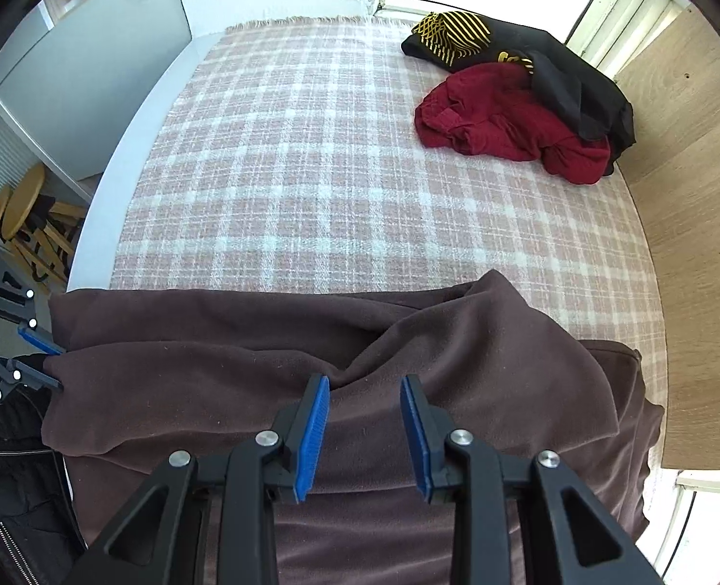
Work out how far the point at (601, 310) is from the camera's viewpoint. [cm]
22.8 centimeters.
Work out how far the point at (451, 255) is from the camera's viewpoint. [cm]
22.8 centimeters.
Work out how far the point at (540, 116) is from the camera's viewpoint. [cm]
20.9 centimeters.
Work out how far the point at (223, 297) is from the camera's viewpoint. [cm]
18.8 centimeters.
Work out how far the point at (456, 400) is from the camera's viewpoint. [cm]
13.9 centimeters.
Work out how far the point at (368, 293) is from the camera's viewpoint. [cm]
20.5 centimeters.
